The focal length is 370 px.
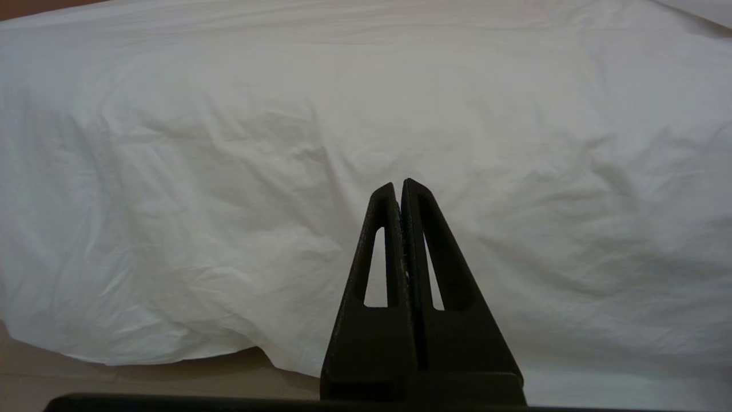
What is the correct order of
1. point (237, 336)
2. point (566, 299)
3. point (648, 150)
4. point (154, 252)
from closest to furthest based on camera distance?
point (648, 150) < point (566, 299) < point (154, 252) < point (237, 336)

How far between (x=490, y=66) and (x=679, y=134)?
21.1cm

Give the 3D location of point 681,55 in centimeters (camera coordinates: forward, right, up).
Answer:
(45.4, 38.5, 18.9)

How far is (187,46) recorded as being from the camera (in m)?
0.516

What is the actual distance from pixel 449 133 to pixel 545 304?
0.233 meters

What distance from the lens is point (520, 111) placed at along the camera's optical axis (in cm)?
41.8

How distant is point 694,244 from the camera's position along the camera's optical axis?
1.306 ft

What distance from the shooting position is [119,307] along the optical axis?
529mm

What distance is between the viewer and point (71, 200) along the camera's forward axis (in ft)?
1.599

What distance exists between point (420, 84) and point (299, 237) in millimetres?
234

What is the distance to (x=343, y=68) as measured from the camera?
0.460m

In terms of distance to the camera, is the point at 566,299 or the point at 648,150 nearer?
the point at 648,150

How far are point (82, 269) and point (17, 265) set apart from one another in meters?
0.084

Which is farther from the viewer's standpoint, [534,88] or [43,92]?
[43,92]

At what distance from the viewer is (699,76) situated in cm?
42.0

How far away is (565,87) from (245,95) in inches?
14.71

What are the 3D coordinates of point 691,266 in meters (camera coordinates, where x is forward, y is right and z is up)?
(0.408, 0.357, -0.062)

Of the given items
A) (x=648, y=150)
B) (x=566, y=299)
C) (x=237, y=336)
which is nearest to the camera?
(x=648, y=150)

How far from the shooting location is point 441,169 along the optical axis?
41.5cm

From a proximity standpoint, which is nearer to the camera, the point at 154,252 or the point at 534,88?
the point at 534,88

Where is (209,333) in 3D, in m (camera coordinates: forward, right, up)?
(0.523, -0.222, -0.174)

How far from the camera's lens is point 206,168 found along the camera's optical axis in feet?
1.481

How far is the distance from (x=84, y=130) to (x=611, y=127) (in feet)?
2.036
